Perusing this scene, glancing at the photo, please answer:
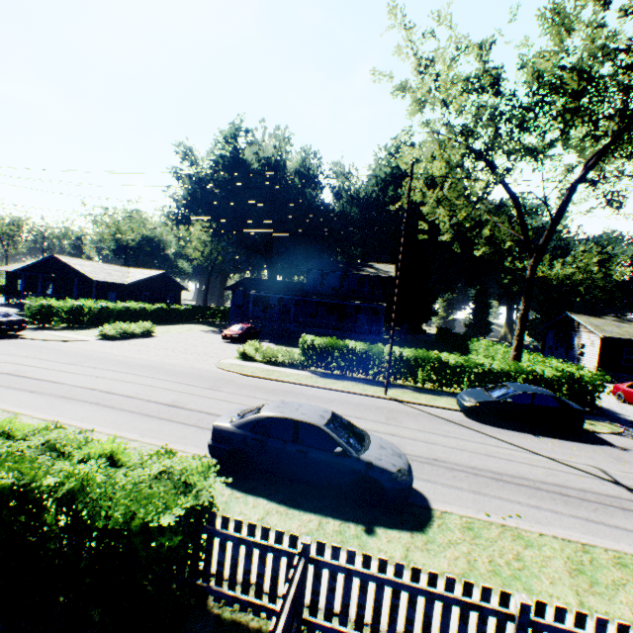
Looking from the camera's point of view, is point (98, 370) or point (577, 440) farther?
point (98, 370)

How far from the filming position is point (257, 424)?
7523 mm

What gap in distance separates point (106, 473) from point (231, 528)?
2589 millimetres

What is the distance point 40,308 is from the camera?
83.4ft

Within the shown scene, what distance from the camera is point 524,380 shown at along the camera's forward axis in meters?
17.8

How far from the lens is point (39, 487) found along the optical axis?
13.6ft

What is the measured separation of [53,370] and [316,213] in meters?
42.1

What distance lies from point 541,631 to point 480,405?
37.7ft

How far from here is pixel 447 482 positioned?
8438mm

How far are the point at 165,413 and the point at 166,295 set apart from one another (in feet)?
128

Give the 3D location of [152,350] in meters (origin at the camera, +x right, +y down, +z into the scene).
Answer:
(-11.10, 2.31, 21.47)

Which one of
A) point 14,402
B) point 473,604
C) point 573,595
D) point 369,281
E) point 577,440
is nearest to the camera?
point 473,604

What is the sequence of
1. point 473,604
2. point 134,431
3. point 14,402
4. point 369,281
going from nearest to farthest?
point 473,604
point 134,431
point 14,402
point 369,281

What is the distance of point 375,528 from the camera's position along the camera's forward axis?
6.14 m

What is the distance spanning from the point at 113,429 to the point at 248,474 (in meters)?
4.86

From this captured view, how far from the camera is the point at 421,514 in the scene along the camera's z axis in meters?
6.74

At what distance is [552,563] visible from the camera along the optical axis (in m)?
5.75

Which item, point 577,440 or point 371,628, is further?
point 577,440

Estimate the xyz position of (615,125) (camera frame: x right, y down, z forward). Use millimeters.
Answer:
(14490, -9269, 15328)

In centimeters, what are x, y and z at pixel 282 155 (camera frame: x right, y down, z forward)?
(-553, -2606, 5131)

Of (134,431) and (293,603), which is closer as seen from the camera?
(293,603)

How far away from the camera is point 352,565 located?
156 inches

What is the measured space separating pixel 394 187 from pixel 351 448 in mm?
55382
